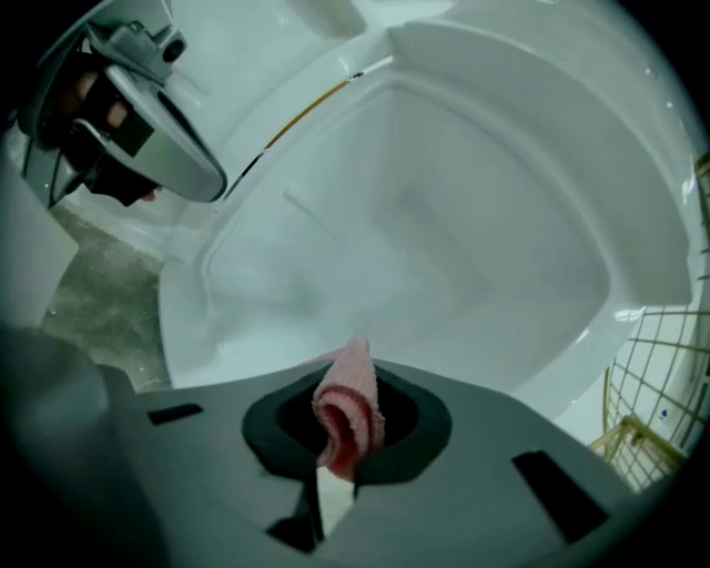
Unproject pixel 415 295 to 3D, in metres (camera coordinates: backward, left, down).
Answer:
(-0.231, -0.086, 0.023)

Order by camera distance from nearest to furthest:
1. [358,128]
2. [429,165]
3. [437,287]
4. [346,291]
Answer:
[358,128]
[429,165]
[437,287]
[346,291]

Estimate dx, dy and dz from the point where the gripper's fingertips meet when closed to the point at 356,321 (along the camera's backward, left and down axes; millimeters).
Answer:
(-152, -9, 13)

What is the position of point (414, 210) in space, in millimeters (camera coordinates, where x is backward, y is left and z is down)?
(-239, -91, -107)

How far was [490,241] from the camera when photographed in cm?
15.7

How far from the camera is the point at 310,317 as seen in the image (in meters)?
0.288

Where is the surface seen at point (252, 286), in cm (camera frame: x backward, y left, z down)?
(-23.3, 15.8, 1.1)

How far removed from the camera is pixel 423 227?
23.3 cm

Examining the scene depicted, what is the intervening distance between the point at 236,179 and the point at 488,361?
0.349 metres

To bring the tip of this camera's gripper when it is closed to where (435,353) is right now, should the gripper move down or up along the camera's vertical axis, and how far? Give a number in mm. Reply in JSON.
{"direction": "down", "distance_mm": 46}

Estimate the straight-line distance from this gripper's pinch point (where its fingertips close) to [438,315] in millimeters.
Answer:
162

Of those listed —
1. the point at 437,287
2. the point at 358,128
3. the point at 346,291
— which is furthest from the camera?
the point at 346,291

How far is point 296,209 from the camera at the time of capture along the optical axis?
7.26 inches

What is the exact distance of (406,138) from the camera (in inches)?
5.97

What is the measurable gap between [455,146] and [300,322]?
0.322 meters

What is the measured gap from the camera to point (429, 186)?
19.4cm

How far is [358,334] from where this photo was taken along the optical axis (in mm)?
254

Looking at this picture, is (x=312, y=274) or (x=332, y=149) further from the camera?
(x=312, y=274)

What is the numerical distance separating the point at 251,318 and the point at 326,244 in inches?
6.39

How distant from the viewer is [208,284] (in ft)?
0.553

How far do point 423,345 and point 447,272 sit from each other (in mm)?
107

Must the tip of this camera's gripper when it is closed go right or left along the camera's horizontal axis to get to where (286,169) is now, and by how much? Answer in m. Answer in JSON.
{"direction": "left", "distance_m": 0.059}

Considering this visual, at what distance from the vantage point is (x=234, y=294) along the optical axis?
20.6 cm

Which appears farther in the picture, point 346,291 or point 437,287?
point 346,291

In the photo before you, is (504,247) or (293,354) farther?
(293,354)

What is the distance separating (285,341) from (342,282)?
5.20 inches
